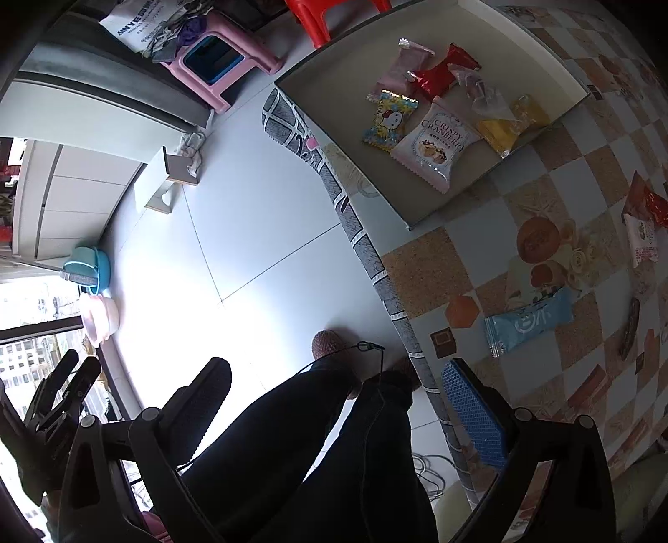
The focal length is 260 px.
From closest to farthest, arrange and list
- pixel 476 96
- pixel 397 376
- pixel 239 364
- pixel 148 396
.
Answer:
pixel 476 96, pixel 397 376, pixel 239 364, pixel 148 396

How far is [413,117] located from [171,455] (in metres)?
0.268

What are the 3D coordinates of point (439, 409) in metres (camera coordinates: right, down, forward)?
(0.102, 0.122, 0.220)

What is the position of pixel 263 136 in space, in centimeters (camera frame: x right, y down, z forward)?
(-27.7, -56.8, 83.8)

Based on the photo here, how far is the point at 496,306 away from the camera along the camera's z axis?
0.194m

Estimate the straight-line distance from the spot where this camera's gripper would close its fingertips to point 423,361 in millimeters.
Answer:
125

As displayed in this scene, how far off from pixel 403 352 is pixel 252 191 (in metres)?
0.762

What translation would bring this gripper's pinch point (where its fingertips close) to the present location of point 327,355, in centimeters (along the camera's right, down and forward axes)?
(-2.9, 17.2, 62.7)

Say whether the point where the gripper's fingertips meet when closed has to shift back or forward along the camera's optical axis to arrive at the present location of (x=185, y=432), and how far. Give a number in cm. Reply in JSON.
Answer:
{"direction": "back", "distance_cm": 6.4}

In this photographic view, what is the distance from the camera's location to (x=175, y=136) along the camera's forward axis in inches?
35.70

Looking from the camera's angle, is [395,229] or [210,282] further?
[210,282]

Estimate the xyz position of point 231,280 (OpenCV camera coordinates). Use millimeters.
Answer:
(-402, -20, 929)

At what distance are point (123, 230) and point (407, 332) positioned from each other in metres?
1.776

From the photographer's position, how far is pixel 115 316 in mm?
1244

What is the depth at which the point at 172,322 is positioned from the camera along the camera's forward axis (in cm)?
107.4

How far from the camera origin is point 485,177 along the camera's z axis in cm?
18.7

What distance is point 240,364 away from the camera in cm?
95.6

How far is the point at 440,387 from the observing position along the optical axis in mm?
215

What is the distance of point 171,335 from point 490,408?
1.363 metres

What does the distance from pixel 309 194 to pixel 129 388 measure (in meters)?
1.868

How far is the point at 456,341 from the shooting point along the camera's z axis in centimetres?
20.6

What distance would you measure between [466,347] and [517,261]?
0.089 metres

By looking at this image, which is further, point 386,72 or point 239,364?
point 239,364

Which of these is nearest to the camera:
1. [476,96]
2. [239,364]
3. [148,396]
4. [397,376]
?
[476,96]

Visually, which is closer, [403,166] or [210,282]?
[403,166]

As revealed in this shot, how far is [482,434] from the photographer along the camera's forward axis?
0.216 ft

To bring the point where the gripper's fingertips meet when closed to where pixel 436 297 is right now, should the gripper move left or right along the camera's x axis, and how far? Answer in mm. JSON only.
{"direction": "right", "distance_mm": 84}
